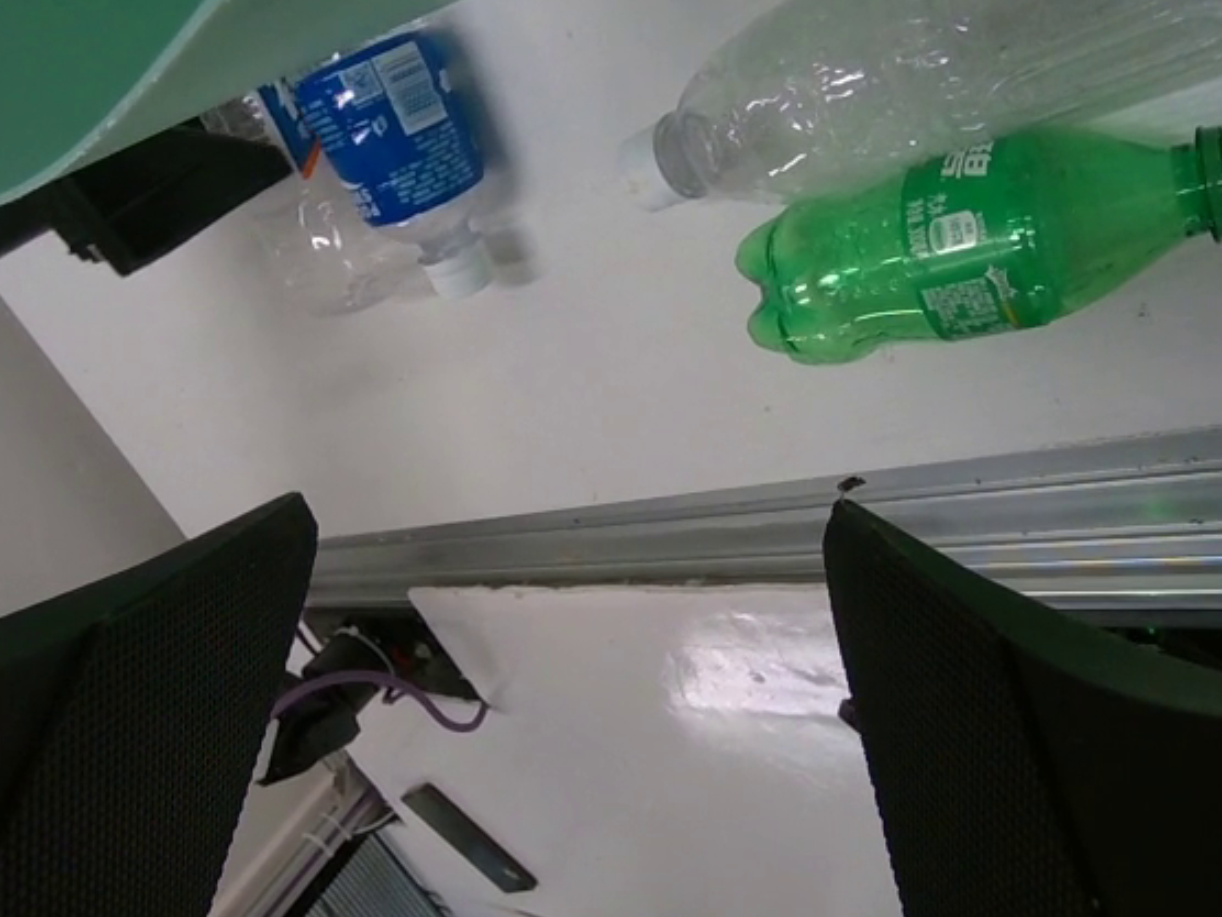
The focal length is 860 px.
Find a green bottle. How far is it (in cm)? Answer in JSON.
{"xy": [1005, 234], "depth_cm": 24.6}
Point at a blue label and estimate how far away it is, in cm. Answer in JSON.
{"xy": [385, 113], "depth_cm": 36.1}
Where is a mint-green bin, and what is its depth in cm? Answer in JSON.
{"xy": [86, 7], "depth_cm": 15.9}
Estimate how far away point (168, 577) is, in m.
0.103
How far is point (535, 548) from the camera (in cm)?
57.0
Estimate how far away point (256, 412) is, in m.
0.667
